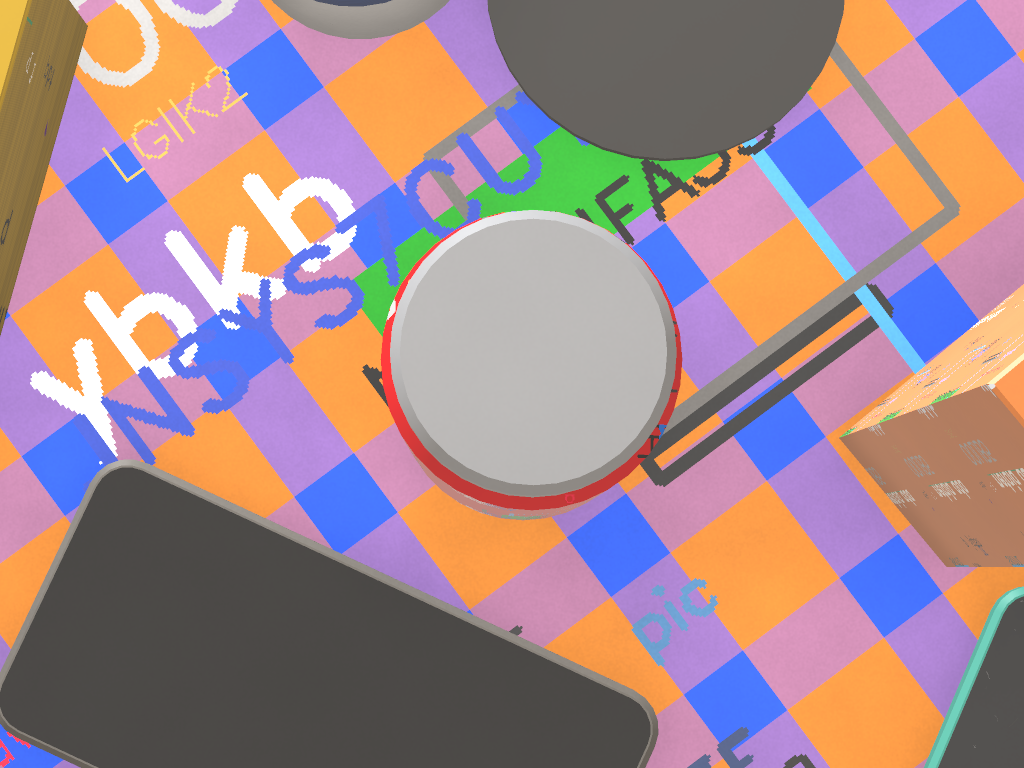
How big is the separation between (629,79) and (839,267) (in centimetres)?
7.0

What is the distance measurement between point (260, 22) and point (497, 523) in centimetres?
13.7

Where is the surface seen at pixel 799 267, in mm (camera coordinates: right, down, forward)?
(71, -29, 676)

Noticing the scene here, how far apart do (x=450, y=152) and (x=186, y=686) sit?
0.478 ft

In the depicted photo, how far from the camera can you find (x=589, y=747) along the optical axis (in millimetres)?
659

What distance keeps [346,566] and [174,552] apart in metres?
0.04

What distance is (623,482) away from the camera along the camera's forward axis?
0.67 m

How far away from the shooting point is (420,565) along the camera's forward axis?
2.198 ft

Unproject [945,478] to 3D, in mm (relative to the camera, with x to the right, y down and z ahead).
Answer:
(92, 20, 581)

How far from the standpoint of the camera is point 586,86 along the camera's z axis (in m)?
0.67

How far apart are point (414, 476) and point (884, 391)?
118mm

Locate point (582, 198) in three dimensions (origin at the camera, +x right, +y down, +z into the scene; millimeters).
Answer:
(17, -46, 677)

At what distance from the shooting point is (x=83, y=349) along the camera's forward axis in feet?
2.21

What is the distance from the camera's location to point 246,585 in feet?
2.17

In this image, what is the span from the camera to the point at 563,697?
660 mm

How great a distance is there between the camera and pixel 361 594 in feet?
2.17

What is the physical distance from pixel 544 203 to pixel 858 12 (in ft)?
0.30

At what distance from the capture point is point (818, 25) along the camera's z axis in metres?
0.68
